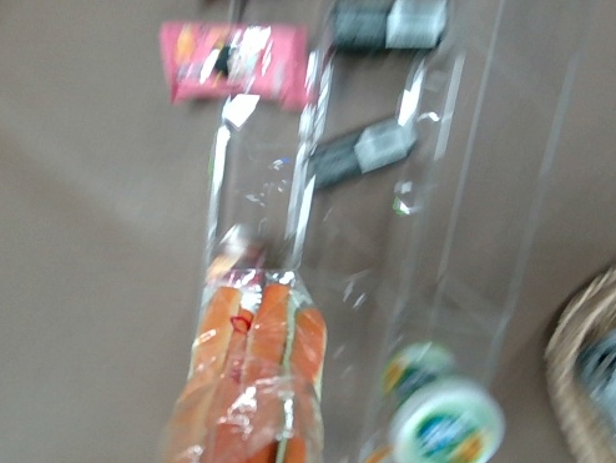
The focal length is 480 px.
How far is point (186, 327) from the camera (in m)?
0.51
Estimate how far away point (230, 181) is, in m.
0.47
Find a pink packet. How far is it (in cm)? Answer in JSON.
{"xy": [212, 60], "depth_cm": 38.3}
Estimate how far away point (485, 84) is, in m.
0.44
